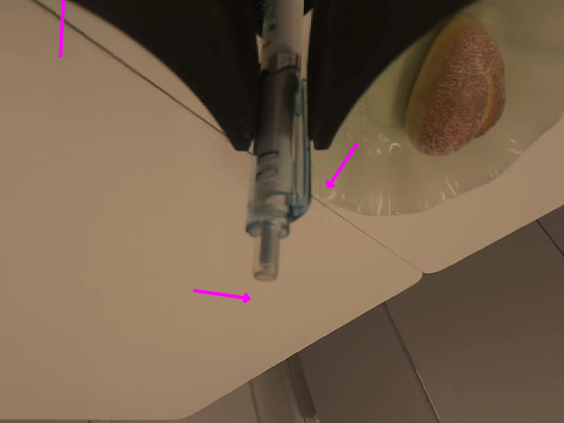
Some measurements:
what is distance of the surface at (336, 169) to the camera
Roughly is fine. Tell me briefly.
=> The surface at (336, 169) sits about 381 millimetres away.
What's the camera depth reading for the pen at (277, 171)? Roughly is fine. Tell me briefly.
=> That's 106 millimetres.
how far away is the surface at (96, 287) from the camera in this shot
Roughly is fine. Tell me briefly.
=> About 478 millimetres from the camera.
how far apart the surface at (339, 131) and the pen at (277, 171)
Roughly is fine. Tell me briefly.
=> I'd say 285 millimetres.
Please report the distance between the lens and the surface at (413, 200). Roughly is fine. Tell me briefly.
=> Estimated at 421 millimetres.
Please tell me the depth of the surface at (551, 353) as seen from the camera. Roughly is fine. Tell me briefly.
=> Looks like 937 millimetres.
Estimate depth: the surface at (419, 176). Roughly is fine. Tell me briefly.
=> It's 420 millimetres away.
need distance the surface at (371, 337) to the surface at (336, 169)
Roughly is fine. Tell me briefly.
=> Close to 904 millimetres.
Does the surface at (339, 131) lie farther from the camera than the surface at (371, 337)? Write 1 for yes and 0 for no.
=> 0
